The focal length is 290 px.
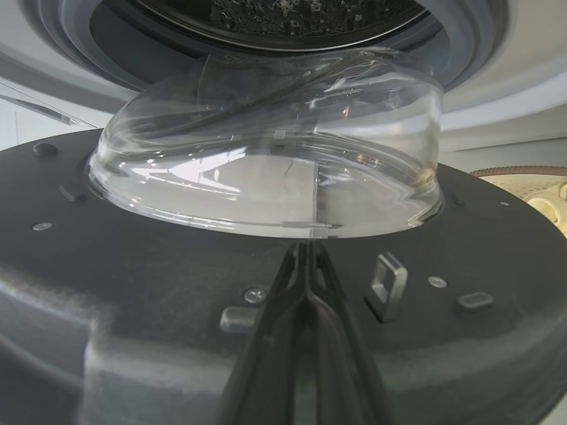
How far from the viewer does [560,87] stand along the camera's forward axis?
0.653ft

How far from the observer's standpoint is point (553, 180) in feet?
1.092

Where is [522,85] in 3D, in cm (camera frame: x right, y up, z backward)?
(19.2, 10.3, -21.7)

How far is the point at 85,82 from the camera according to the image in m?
0.236

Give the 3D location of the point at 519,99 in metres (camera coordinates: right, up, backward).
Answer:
(0.213, 0.103, -0.245)

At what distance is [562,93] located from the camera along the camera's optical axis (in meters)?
0.205

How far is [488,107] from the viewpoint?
0.287 m

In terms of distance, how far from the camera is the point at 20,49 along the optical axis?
194 millimetres

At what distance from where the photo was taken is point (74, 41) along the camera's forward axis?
0.598ft

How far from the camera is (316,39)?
31.0 cm

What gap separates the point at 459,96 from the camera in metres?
0.277
